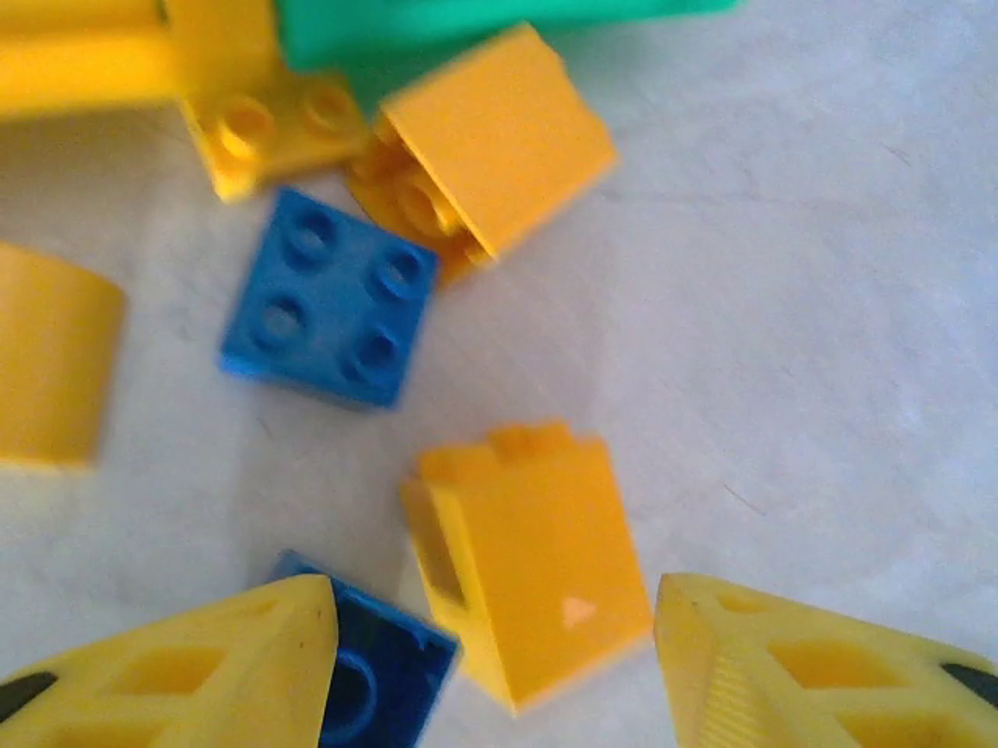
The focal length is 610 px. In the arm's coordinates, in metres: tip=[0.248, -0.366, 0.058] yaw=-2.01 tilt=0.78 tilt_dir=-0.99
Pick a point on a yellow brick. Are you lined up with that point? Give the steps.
Yellow brick: at (530, 563)
Where the gripper would land if lowered vertically: (463, 596)
Gap right in the image ≈ 0.010 m
Gap up in the image ≈ 0.006 m
Image right, in the arm's axes = (cos(yaw), sin(yaw)) = (cos(-2.01), sin(-2.01)) = (-0.425, -0.905)
Image up, in the arm's axes = (-sin(yaw), cos(yaw)) = (0.905, -0.425)
Move = gap right * image right + gap up * image up = 0.010 * (-0.425, -0.905) + 0.006 * (0.905, -0.425) = (0.001, -0.012) m
Target = tip + move = (0.248, -0.366) + (0.001, -0.012) = (0.249, -0.378) m
Length of the move = sqrt(0.001^2 + (-0.012)^2) = 0.012 m
Lined up (within 0.02 m)? 0.012 < 0.02, so yes
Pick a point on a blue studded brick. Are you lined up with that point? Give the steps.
Blue studded brick: at (331, 298)
Where the gripper would land if lowered vertically: (463, 596)
Gap right in the image ≈ -0.023 m
Gap up in the image ≈ 0.051 m
Image right, in the arm's axes = (cos(yaw), sin(yaw)) = (cos(-2.01), sin(-2.01)) = (-0.425, -0.905)
Image up, in the arm's axes = (-sin(yaw), cos(yaw)) = (0.905, -0.425)
Move = gap right * image right + gap up * image up = -0.023 * (-0.425, -0.905) + 0.051 * (0.905, -0.425) = (0.056, -0.001) m
Target = tip + move = (0.248, -0.366) + (0.056, -0.001) = (0.304, -0.367) m
Length of the move = sqrt(0.056^2 + (-0.001)^2) = 0.056 m
Lined up (within 0.02 m)? 0.056 >= 0.02, so no
